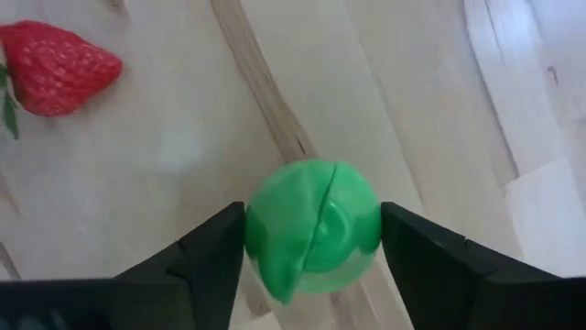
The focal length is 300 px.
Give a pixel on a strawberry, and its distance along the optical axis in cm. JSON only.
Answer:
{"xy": [55, 67], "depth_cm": 10.3}

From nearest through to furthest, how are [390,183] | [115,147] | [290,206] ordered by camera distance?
1. [290,206]
2. [115,147]
3. [390,183]

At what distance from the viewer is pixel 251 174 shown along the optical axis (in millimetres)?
136

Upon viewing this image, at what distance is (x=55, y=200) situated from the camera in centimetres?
12.4

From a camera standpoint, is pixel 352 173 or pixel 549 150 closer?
pixel 352 173

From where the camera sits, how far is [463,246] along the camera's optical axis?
0.072 meters

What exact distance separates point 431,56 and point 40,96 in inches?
6.47

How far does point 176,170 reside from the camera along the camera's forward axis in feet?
0.429

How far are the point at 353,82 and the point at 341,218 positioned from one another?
7.5 centimetres

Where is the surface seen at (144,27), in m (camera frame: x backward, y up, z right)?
(-0.124, 0.057, -0.062)

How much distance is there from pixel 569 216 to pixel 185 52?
0.718 feet

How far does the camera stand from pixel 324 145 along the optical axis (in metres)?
0.140

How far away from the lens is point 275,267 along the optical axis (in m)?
0.088

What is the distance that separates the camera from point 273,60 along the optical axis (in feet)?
0.439

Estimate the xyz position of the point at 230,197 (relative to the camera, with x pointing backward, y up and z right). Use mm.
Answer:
(-135, -15, -28)

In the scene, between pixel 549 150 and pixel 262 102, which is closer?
pixel 262 102

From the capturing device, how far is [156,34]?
125 millimetres

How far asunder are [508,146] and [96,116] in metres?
0.199
